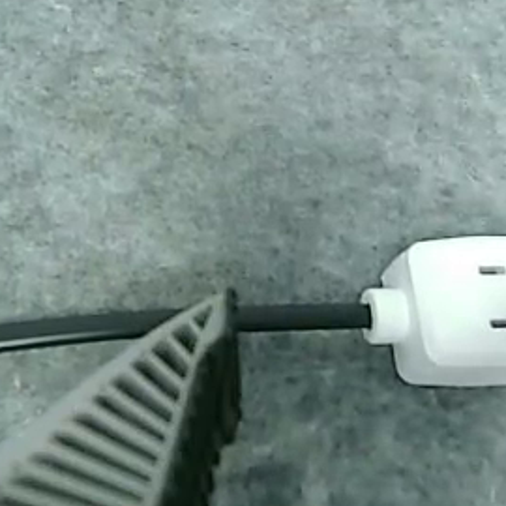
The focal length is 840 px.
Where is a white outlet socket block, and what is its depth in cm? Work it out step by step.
Location: (501, 313)
Edge pixels: (495, 237), (495, 385)
Span in the image = 385 - 237 = 148 px
True span ≈ 3.2 cm
Depth = focal length × true span / span in the image = 840 × 3.2 / 148 = 18.2 cm
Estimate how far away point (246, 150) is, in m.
0.20
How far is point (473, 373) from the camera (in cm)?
17.6
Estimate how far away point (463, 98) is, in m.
0.23
